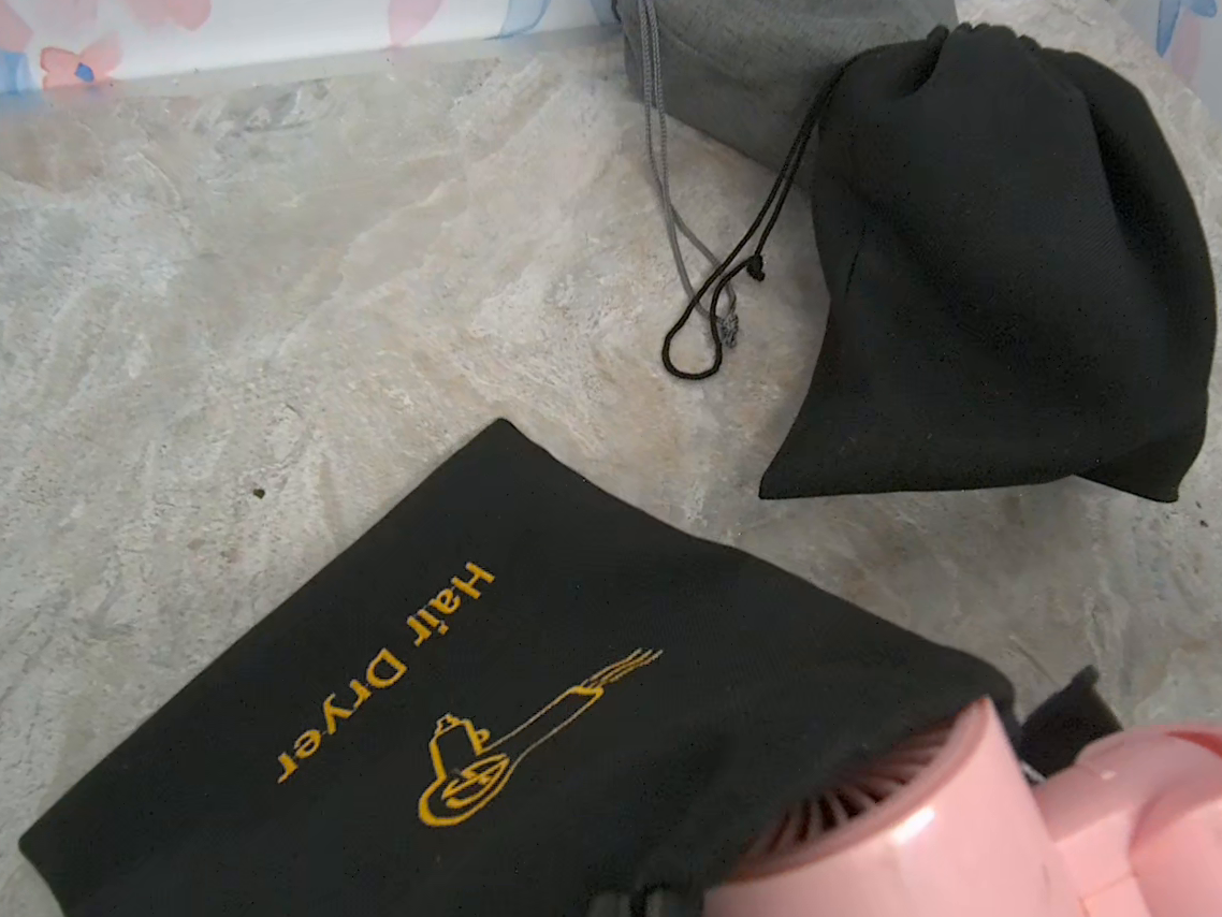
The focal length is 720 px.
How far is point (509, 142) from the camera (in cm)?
39.5
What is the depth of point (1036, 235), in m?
0.269
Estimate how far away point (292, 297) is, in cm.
32.9
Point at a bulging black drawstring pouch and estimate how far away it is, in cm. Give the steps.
Location: (1020, 333)
Endpoints: (986, 486), (990, 27)
Size in the image = √((990 − 986)² + (486 − 27)²) = 459 px
Real size ≈ 17.1 cm
Depth = focal length × real size / size in the image = 720 × 17.1 / 459 = 26.8 cm
